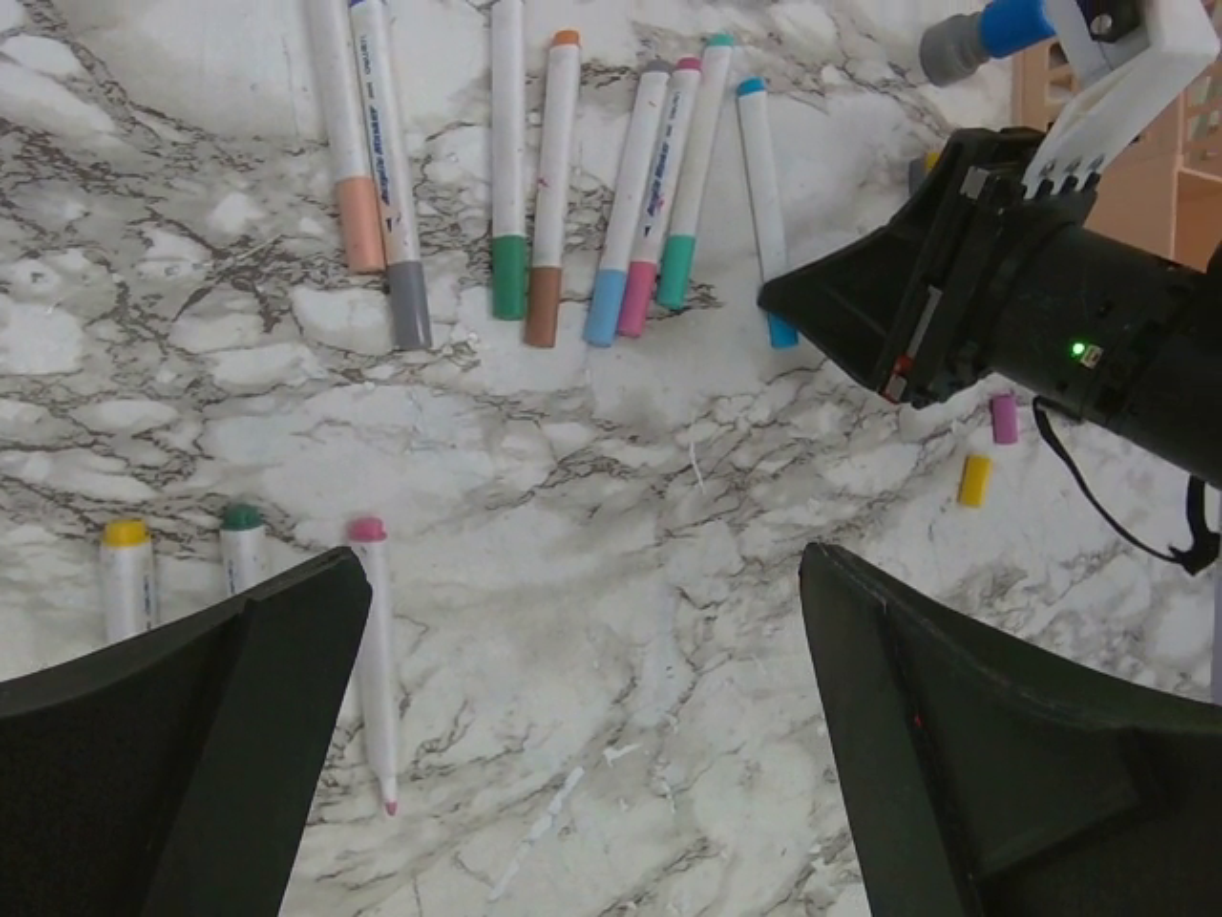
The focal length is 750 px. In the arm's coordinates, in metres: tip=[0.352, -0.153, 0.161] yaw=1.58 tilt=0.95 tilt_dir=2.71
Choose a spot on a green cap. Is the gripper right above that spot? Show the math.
Green cap: at (506, 247)
Spot straight below the gripper: (388, 503)
Error right in the image ≈ 0.042 m
Error up in the image ≈ 0.096 m
Image right, in the arm's axes = (cos(yaw), sin(yaw)) = (cos(1.58), sin(1.58)) = (-0.009, 1.000)
Image up, in the arm's axes = (-sin(yaw), cos(yaw)) = (-1.000, -0.009)
Move = error right * image right + error up * image up = 0.042 * (-0.009, 1.000) + 0.096 * (-1.000, -0.009) = (-0.096, 0.041) m
Goal = tip + move = (0.352, -0.153) + (-0.096, 0.041) = (0.256, -0.112) m
Length of the move = sqrt((-0.096)^2 + 0.041^2) = 0.104 m
Lined up (within 0.02 m)? 0.104 >= 0.02, so no
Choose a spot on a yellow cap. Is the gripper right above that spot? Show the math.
Yellow cap: at (978, 467)
Spot straight below the gripper: (388, 503)
Error right in the image ≈ 0.348 m
Error up in the image ≈ 0.005 m
Image right, in the arm's axes = (cos(yaw), sin(yaw)) = (cos(1.58), sin(1.58)) = (-0.009, 1.000)
Image up, in the arm's axes = (-sin(yaw), cos(yaw)) = (-1.000, -0.009)
Move = error right * image right + error up * image up = 0.348 * (-0.009, 1.000) + 0.005 * (-1.000, -0.009) = (-0.008, 0.348) m
Goal = tip + move = (0.352, -0.153) + (-0.008, 0.348) = (0.344, 0.195) m
Length of the move = sqrt((-0.008)^2 + 0.348^2) = 0.348 m
Lined up (within 0.02 m)? 0.348 >= 0.02, so no
